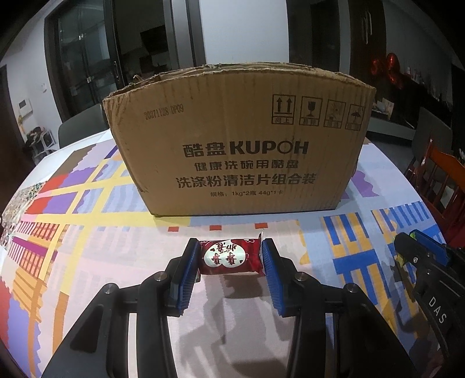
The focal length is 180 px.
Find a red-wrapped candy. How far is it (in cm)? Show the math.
Location: (233, 255)
Edge pixels: (228, 239), (231, 273)
Apparent size = √((231 − 228)² + (273 − 239)²) = 34 px
True size ≈ 2.2 cm
Depth = focal length × true size ÷ apparent size = 180 × 2.2 ÷ 34 = 11.6 cm
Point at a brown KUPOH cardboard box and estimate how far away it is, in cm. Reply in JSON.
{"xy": [249, 138], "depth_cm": 13.1}
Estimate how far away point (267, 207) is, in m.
0.191
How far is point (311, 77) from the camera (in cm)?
9.2
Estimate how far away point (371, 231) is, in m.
0.166
